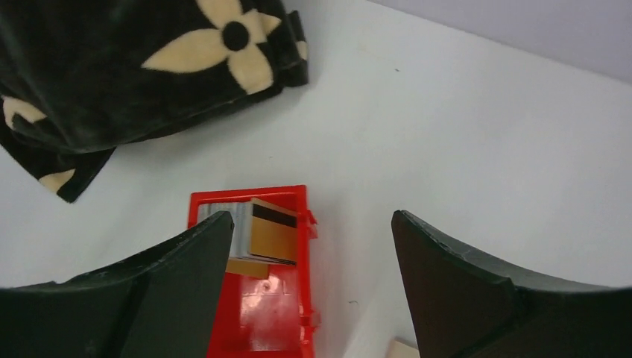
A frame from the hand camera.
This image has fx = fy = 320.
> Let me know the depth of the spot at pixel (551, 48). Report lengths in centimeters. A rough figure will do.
40 cm
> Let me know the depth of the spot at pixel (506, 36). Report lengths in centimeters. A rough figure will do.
42 cm
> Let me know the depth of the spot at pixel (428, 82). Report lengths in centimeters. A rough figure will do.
43 cm
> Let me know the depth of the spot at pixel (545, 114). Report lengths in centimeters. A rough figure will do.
39 cm
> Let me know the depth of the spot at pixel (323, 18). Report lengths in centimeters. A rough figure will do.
50 cm
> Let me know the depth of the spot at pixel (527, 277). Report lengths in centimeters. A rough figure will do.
7 cm
